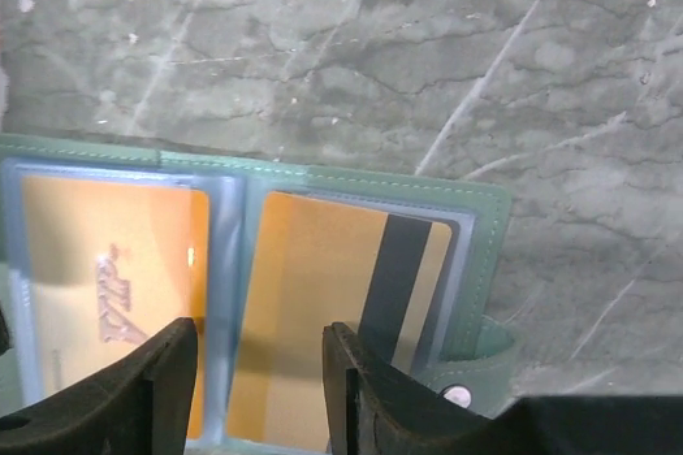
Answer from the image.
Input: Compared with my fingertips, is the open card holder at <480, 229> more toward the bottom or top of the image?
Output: Top
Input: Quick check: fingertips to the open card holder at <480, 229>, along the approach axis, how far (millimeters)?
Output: Approx. 25 mm
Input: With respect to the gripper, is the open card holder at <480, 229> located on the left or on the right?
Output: Right
